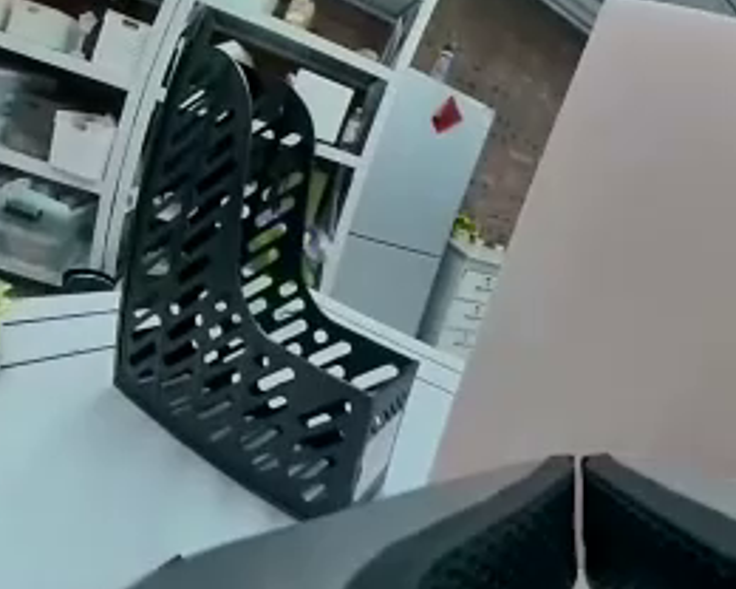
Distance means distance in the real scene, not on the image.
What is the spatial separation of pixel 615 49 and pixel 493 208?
9.682ft

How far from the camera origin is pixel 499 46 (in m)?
2.59

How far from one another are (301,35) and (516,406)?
2.04m

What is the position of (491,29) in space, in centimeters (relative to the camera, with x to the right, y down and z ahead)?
(69.7, -180.4, 254.2)

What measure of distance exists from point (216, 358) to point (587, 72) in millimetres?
342

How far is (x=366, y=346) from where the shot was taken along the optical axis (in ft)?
1.31

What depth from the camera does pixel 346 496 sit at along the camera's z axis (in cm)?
32.2

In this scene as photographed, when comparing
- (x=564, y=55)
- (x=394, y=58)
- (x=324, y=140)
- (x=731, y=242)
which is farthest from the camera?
(x=564, y=55)

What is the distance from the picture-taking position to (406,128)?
2.08 metres

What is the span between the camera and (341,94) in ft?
6.38

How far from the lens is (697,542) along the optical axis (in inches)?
2.37

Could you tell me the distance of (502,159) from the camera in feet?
9.45

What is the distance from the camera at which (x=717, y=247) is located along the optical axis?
14.1 centimetres

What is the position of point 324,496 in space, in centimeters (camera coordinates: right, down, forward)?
(-4.0, 15.0, 33.3)

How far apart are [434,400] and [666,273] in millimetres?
466

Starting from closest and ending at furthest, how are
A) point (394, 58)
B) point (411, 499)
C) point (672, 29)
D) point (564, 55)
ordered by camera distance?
point (411, 499), point (672, 29), point (394, 58), point (564, 55)

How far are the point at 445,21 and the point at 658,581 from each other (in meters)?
3.05

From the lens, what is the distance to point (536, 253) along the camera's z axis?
0.19 meters

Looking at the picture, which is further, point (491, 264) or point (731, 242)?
point (491, 264)

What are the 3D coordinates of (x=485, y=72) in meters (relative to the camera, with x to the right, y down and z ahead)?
(0.695, -1.515, 2.639)

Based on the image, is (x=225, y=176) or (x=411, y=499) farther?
(x=225, y=176)

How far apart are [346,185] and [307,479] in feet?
7.04
